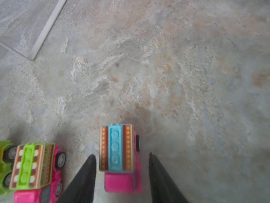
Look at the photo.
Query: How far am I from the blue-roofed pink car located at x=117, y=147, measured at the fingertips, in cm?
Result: Estimated at 1.5 cm.
